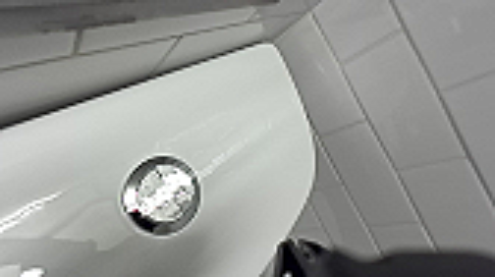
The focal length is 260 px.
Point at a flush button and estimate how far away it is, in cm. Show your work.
Location: (160, 195)
Edge pixels: (136, 170), (188, 222)
Size in the image = sqrt((188 - 136)^2 + (222 - 170)^2) = 74 px
Actual size: about 5.6 cm
Depth = focal length * actual size / size in the image = 260 * 5.6 / 74 = 19.7 cm
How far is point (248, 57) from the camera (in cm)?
30.9
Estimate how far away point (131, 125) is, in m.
0.202
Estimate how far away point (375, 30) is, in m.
0.295
